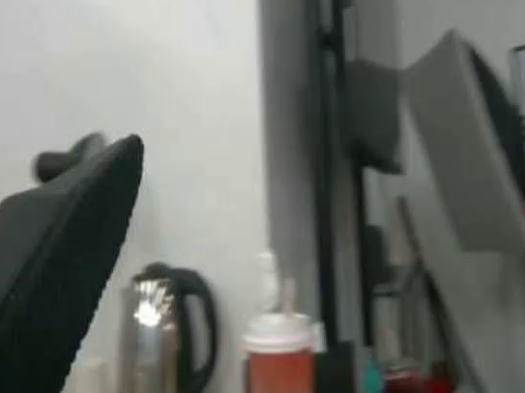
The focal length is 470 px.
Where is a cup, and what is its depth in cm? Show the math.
Location: (277, 341)
Edge pixels: (249, 387), (312, 385)
Span in pixels = √((312 − 249)² + (387 − 385)²) = 63 px
Real span ≈ 7.3 cm
Distance from the camera = focal length × real span ÷ span in pixels = 470 × 7.3 ÷ 63 = 54.5 cm
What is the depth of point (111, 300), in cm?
110.6
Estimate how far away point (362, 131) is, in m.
0.968
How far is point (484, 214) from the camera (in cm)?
194.1
